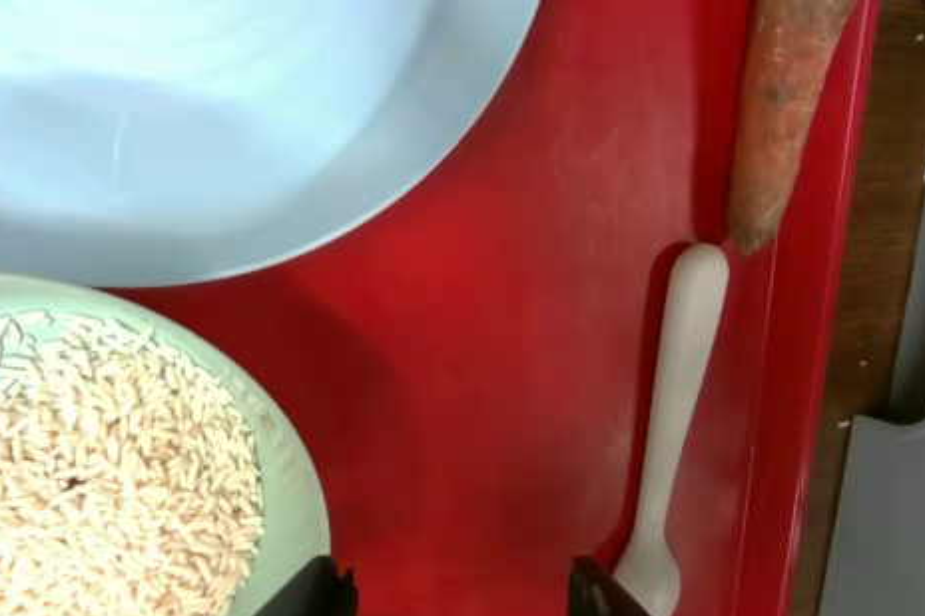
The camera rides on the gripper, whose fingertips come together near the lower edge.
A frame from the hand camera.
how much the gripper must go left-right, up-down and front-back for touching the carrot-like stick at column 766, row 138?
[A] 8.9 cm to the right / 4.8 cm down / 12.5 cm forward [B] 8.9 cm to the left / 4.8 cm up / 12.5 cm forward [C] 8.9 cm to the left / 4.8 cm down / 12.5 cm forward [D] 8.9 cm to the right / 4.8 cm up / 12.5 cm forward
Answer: [D] 8.9 cm to the right / 4.8 cm up / 12.5 cm forward
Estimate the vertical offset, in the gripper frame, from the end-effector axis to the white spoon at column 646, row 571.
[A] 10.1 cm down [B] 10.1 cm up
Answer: [A] 10.1 cm down
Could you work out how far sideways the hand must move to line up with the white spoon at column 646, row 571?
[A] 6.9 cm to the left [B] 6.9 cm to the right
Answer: [B] 6.9 cm to the right
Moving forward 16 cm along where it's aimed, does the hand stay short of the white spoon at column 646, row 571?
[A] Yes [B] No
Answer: [B] No
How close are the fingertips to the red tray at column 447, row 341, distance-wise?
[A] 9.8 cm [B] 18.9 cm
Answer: [A] 9.8 cm
